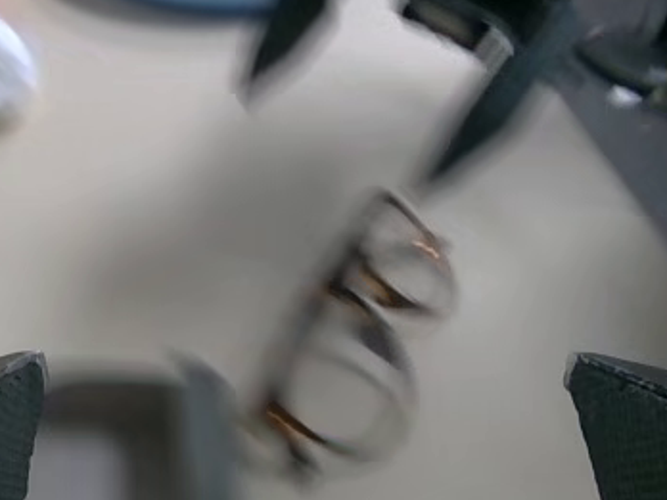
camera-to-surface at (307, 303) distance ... 265 mm.
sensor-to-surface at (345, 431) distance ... 227 mm.
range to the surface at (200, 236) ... 285 mm.
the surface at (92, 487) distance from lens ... 199 mm.
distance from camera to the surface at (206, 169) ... 321 mm.
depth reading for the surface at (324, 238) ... 293 mm.
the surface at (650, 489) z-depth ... 86 mm.
